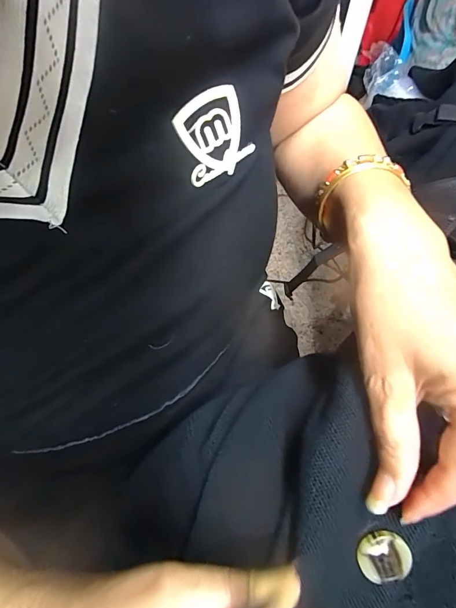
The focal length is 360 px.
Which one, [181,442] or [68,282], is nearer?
[68,282]

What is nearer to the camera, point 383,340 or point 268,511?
point 383,340

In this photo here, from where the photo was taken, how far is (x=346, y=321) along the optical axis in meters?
1.091

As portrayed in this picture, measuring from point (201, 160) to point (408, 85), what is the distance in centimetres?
67.8

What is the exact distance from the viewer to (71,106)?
0.126 metres

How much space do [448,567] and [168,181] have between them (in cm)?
25.1

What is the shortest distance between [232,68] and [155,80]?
0.037 metres

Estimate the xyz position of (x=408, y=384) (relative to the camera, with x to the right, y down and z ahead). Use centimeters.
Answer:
(8.1, 3.6, 15.9)

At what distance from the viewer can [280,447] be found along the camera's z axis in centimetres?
21.9

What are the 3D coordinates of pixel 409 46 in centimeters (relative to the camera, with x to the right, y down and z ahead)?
(55.7, -79.1, 109.1)

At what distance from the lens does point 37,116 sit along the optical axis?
120 millimetres

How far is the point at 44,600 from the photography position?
16.0 centimetres

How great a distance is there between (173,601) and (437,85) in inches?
29.36

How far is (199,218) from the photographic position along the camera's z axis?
17.9 cm

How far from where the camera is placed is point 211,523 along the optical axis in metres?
0.212

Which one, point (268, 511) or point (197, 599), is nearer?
point (197, 599)

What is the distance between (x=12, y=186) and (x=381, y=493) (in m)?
0.204

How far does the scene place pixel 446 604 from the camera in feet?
0.626

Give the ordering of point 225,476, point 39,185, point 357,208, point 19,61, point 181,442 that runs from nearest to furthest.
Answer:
1. point 19,61
2. point 39,185
3. point 357,208
4. point 225,476
5. point 181,442

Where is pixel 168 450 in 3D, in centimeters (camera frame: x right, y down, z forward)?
(-4.4, 10.8, 26.1)

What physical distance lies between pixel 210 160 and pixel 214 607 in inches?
7.80

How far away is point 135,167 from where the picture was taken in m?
0.154

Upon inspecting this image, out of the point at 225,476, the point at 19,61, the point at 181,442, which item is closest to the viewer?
the point at 19,61
